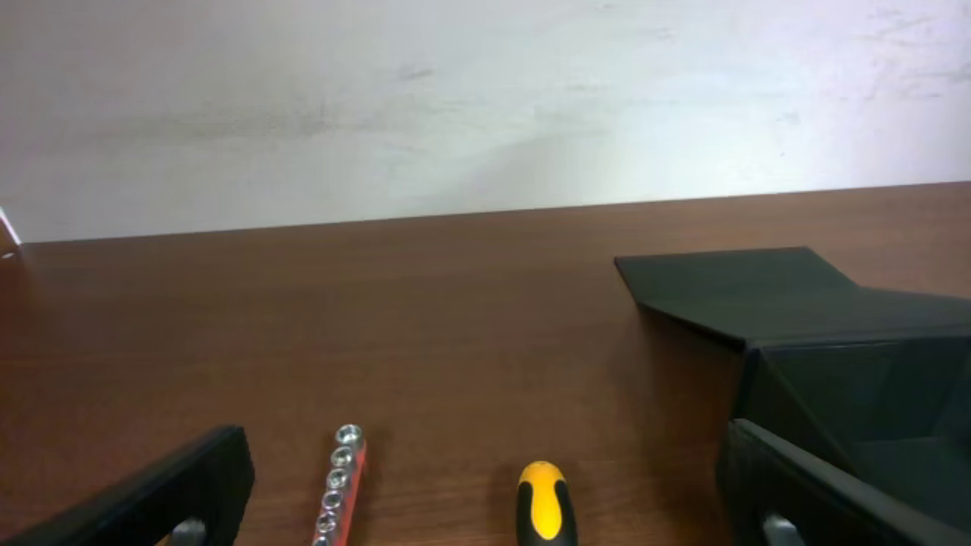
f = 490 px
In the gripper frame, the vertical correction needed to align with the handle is 13.1 cm down.
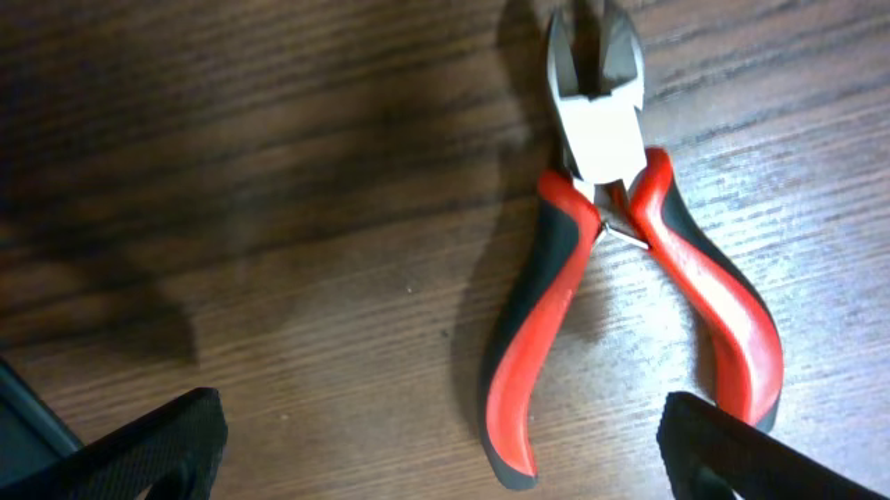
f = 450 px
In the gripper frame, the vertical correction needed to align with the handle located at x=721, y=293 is 2.4 cm up.
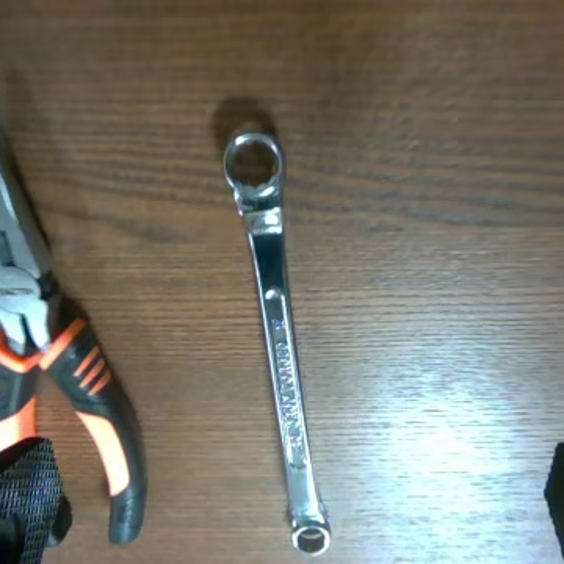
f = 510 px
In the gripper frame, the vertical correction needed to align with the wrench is 2.9 cm up.
